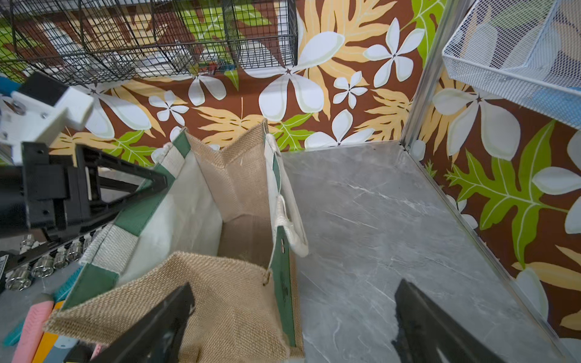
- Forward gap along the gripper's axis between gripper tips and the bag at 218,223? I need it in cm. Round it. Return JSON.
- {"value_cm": 29}
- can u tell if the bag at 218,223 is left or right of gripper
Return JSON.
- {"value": "left"}
